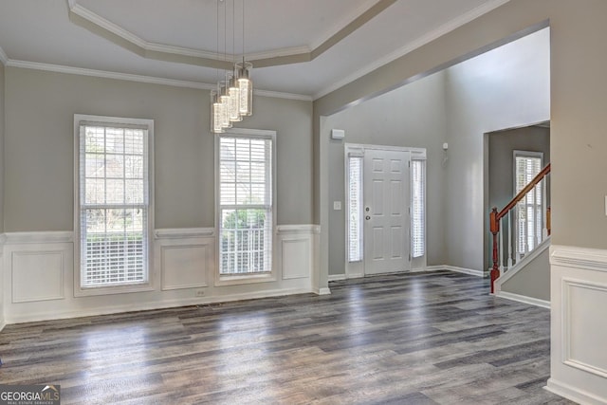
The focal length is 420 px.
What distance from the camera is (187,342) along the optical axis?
369 centimetres

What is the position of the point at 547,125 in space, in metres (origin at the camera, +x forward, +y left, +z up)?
(7.07, -4.14, 1.30)

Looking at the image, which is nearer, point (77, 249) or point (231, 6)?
point (231, 6)

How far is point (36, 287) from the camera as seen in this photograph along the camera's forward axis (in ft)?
14.4

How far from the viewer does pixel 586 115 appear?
96.8 inches

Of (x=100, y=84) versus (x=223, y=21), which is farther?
(x=100, y=84)

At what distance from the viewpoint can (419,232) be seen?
7406mm

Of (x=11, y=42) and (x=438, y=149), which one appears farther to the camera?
(x=438, y=149)

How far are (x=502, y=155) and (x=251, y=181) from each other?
14.7ft

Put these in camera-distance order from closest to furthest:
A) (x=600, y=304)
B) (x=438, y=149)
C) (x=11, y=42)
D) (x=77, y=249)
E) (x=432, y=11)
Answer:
(x=600, y=304) → (x=432, y=11) → (x=11, y=42) → (x=77, y=249) → (x=438, y=149)

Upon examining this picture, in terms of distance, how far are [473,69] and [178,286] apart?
5821 mm

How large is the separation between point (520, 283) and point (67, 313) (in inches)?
209

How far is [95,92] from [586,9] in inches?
178

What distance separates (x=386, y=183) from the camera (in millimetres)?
7070

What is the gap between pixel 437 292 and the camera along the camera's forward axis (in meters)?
5.70

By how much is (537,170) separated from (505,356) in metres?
5.22

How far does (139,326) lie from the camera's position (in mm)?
4164

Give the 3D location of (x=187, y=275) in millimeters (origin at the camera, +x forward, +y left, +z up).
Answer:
(5043, 1404, -883)

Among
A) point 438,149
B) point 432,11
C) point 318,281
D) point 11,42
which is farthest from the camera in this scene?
point 438,149

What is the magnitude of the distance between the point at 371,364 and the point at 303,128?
3.43 metres

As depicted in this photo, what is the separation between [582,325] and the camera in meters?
2.53

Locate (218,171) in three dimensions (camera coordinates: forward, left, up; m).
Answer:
(5.18, 1.05, 0.39)

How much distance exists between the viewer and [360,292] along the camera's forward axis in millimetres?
5734
